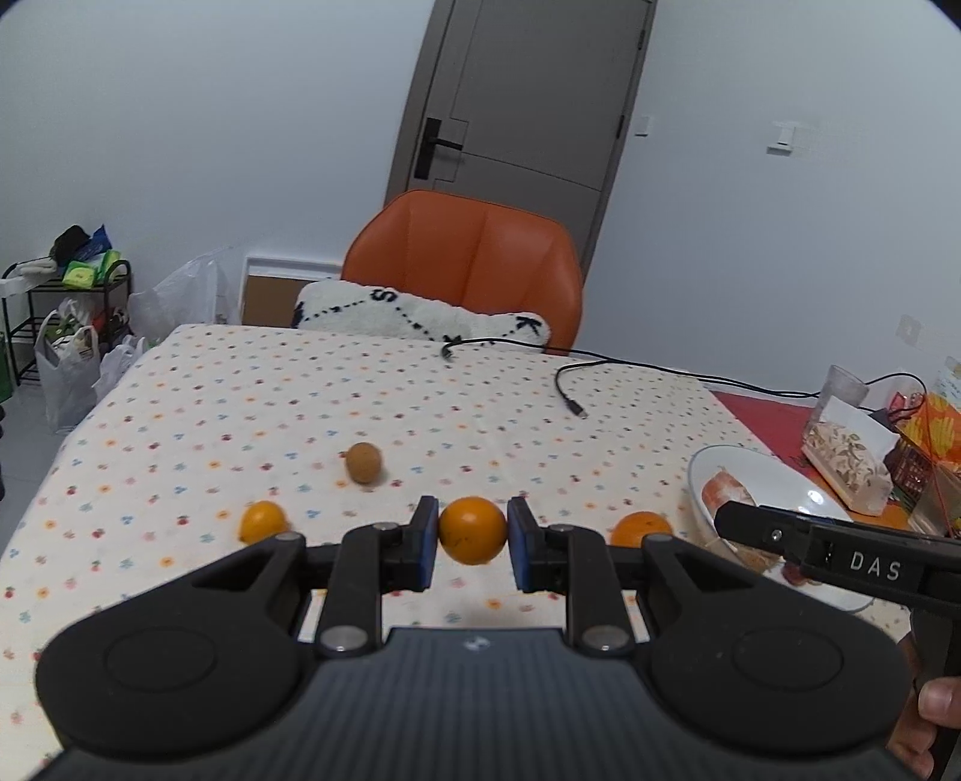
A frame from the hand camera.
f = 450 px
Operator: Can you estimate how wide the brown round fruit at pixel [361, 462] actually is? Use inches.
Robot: 0.9 in.
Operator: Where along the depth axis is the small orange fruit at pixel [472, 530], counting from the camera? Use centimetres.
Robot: 13.4 cm.
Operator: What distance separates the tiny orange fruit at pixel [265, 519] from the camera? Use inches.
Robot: 8.4 in.
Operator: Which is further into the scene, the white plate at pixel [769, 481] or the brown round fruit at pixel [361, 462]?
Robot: The white plate.
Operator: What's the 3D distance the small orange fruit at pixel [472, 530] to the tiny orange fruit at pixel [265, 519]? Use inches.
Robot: 5.4 in.
